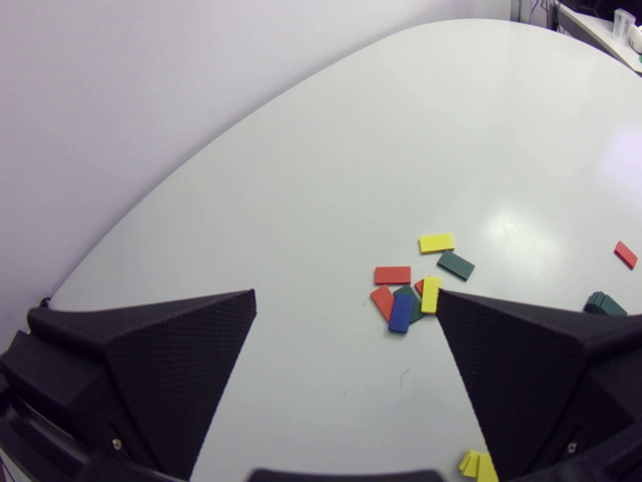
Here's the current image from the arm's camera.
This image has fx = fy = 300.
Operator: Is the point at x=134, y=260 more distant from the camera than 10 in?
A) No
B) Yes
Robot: B)
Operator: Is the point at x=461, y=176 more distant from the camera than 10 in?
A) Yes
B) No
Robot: A)
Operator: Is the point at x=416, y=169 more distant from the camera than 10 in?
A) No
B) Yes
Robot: B)
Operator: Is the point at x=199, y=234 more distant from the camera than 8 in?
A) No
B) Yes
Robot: B)
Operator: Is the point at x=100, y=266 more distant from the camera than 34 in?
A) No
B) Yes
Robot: A)
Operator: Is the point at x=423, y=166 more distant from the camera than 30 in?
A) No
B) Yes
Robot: A)
